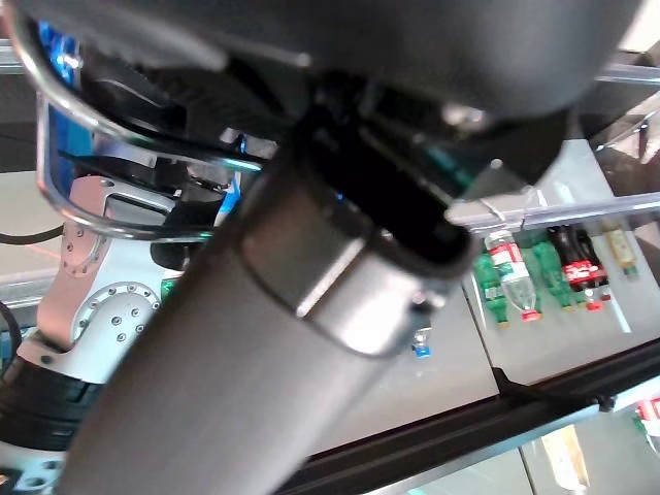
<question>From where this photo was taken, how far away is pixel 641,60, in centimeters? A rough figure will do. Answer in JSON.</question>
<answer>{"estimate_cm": 100}</answer>
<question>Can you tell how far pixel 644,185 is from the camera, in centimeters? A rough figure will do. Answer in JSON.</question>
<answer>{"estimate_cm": 118}</answer>
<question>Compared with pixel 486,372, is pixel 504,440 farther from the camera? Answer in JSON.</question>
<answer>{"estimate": false}</answer>
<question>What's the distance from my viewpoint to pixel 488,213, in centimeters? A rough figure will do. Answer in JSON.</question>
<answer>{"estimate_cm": 67}</answer>
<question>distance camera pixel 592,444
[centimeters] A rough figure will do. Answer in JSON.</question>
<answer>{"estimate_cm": 85}</answer>
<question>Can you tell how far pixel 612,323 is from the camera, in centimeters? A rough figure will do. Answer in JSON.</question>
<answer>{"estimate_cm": 98}</answer>
